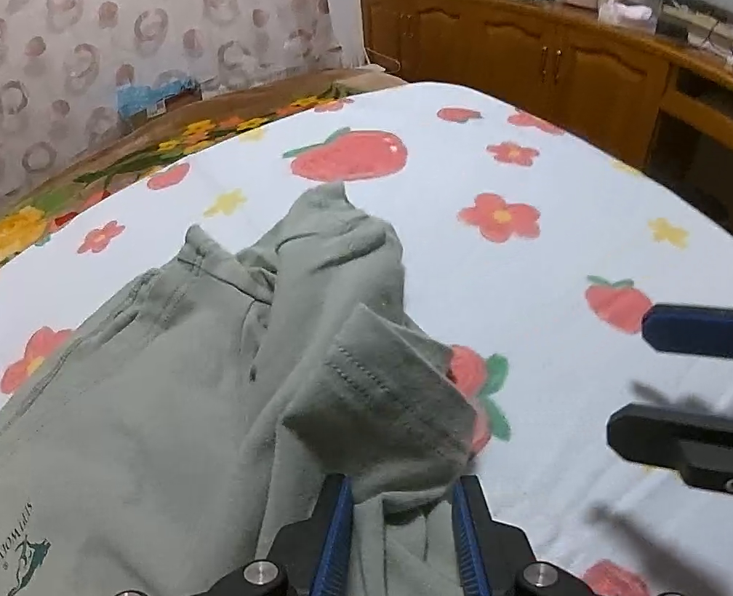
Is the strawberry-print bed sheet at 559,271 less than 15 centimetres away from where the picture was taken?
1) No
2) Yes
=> 1
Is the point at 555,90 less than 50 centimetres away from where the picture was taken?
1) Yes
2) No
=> 2
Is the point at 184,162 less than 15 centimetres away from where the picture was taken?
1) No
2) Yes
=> 1
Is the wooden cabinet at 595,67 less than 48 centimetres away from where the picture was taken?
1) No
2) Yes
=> 1
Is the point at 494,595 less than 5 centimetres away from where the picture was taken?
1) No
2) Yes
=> 1
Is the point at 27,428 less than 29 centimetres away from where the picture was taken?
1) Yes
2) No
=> 1
